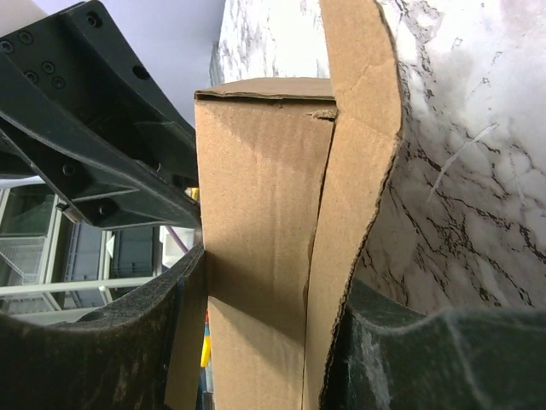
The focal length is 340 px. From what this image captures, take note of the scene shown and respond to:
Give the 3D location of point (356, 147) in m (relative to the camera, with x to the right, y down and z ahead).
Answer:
(0.018, -0.013, 0.074)

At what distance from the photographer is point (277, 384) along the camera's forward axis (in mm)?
135

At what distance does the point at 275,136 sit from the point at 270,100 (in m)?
0.014

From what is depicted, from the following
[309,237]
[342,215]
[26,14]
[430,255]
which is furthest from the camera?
[26,14]

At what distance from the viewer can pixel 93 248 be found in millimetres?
2215

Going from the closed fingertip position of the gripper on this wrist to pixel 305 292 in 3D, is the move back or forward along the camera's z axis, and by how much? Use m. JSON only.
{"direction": "back", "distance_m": 0.036}

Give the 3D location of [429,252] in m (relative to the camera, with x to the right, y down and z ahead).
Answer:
(0.069, 0.020, 0.148)

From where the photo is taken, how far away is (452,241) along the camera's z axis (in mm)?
137

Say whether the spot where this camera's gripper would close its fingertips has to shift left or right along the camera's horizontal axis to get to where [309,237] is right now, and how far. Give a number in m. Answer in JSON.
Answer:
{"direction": "right", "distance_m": 0.017}

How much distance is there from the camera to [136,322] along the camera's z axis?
6.6 centimetres

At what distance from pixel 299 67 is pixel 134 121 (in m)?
0.148

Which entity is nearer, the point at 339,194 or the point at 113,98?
the point at 339,194

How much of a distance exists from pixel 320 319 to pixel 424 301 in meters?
0.087

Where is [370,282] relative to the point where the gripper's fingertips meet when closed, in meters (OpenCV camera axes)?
(0.061, 0.025, 0.041)

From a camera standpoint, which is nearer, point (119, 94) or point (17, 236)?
point (119, 94)

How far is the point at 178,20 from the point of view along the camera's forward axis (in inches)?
24.60

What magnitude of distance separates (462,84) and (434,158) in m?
0.031

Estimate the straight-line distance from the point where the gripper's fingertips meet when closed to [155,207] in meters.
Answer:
0.063

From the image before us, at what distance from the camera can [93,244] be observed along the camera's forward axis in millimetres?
2228

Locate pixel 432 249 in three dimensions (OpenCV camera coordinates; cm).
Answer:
(7.0, 1.9, 14.7)

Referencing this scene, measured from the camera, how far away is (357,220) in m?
0.074

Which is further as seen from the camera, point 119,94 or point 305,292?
point 119,94

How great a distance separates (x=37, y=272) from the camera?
2100 millimetres

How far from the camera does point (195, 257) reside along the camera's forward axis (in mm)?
120

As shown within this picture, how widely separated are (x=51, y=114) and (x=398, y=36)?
0.560 feet

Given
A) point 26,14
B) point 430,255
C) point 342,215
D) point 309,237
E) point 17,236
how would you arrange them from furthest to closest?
1. point 17,236
2. point 26,14
3. point 430,255
4. point 309,237
5. point 342,215
